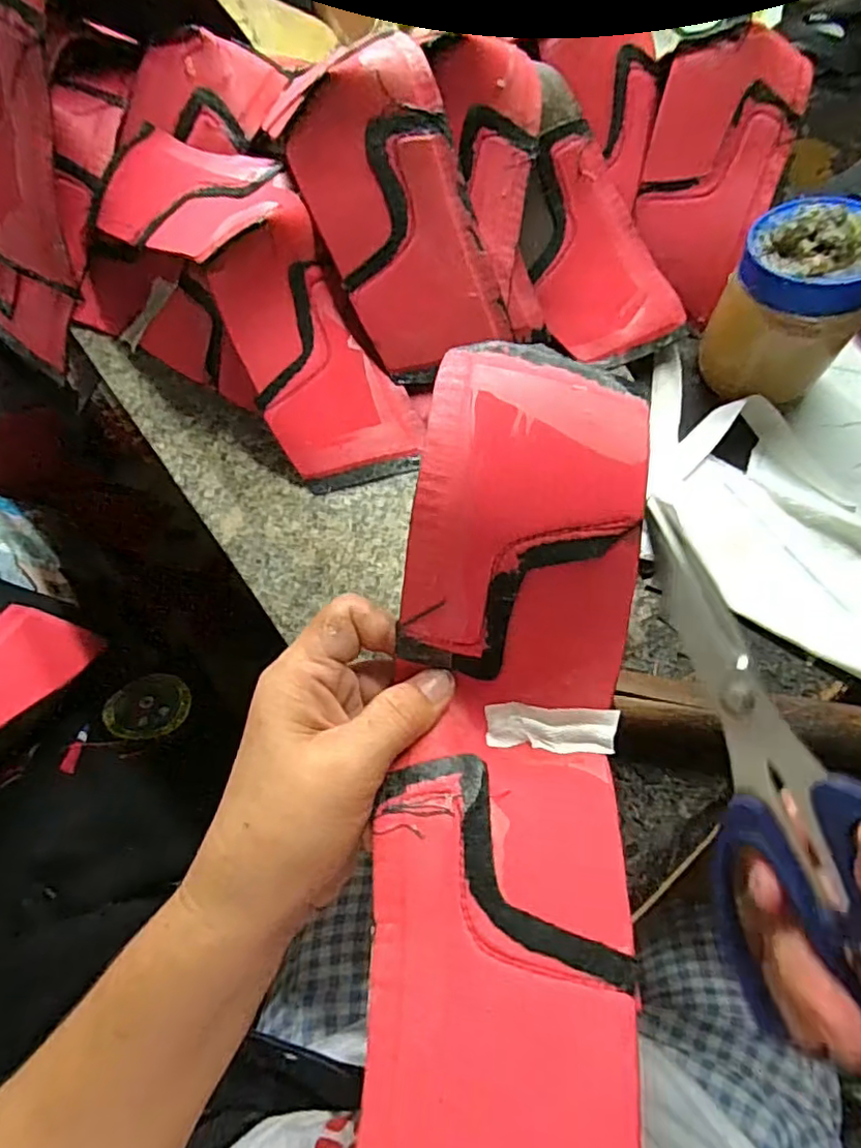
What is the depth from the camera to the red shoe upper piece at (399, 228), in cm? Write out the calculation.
Edges: (337, 59), (447, 352)
True size across the view ~ 16.9 cm
Apparent size = sqrt((447 - 337)**2 + (352 - 59)**2) = 313 px
Focal length ~ 640 px
Depth = focal length * true size / apparent size = 640 * 16.9 / 313 = 34.6 cm
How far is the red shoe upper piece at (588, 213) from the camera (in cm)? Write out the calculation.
Edges: (536, 62), (676, 333)
True size across the view ~ 18.5 cm
Apparent size = sqrt((676 - 536)**2 + (333 - 62)**2) = 305 px
Depth = focal length * true size / apparent size = 640 * 18.5 / 305 = 38.8 cm
